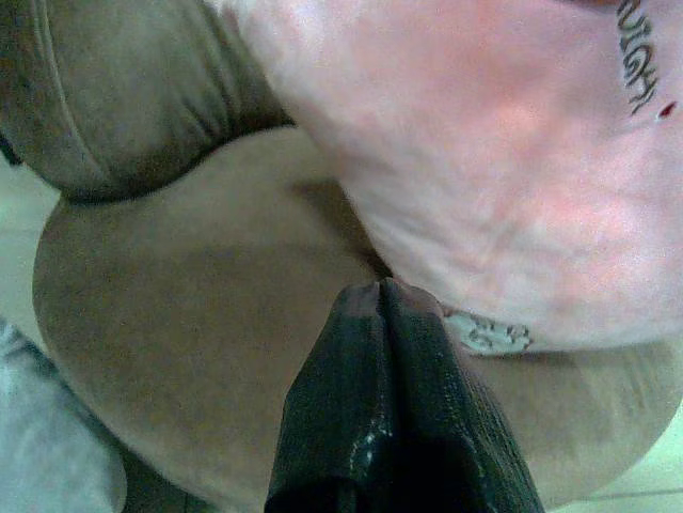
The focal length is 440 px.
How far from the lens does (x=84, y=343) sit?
0.369 m

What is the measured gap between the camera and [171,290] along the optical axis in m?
0.390

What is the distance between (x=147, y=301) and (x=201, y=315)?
50 millimetres

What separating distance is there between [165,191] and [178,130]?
0.106 m

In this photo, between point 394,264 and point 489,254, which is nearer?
point 489,254

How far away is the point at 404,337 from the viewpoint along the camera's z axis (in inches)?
2.79

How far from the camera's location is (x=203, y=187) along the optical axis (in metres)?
0.476

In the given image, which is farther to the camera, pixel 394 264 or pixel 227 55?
pixel 227 55

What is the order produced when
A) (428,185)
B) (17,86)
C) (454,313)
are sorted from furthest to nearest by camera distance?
(17,86)
(454,313)
(428,185)

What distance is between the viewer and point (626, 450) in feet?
1.407

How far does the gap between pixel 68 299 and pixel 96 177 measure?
0.484 ft

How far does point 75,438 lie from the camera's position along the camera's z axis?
35.9 cm

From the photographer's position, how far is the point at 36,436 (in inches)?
13.81

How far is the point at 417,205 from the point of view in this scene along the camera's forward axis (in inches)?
10.69

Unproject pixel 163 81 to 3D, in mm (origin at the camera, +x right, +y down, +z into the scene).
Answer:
(-202, -198, 482)

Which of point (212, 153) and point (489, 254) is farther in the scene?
point (212, 153)

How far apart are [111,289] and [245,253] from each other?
0.122 m

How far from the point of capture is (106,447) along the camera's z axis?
0.363 m

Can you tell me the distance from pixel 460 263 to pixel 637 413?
0.304m

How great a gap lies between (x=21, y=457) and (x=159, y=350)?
0.417ft

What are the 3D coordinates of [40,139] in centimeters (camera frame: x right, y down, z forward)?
(-29.7, -11.7, 42.0)

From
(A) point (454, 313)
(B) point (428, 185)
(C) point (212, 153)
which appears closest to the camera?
(B) point (428, 185)

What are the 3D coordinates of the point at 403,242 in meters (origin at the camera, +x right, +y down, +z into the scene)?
(0.040, -0.012, 0.303)
